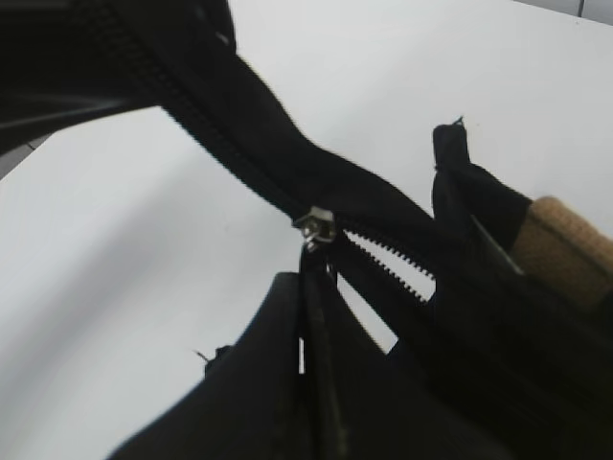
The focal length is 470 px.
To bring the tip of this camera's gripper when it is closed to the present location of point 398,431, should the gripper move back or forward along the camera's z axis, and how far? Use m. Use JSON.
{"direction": "back", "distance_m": 0.062}

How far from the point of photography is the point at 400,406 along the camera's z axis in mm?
66

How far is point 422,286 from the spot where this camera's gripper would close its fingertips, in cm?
20.5

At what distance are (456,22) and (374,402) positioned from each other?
0.42m

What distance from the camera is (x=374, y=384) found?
7.2 centimetres

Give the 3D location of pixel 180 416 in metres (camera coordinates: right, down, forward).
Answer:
(-0.017, 0.027, 0.063)

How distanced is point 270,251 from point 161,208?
0.12 meters

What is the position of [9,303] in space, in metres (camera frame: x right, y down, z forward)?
(-0.254, 0.077, 0.401)

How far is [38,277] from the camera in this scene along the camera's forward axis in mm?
406

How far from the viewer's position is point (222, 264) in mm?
359

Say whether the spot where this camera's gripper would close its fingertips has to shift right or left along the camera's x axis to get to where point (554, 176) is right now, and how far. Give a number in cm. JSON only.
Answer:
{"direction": "right", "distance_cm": 16.6}

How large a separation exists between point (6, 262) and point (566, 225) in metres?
0.46

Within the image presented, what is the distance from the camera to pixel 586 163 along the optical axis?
0.32m

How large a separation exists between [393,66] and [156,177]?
23.2 centimetres

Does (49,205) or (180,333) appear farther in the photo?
(49,205)

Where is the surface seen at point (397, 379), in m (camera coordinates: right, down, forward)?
(0.014, 0.026, 0.074)

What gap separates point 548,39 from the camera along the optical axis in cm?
37.7

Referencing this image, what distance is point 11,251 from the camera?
43.1 centimetres

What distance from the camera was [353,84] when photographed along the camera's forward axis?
413 mm

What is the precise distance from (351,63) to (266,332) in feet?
1.24

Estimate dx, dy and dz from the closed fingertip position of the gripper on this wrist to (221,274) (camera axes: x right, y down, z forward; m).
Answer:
(-0.065, 0.022, 0.235)

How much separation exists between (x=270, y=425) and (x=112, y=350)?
331mm

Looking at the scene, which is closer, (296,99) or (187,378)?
(187,378)

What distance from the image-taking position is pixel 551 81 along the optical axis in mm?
357

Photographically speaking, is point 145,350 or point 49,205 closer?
point 145,350
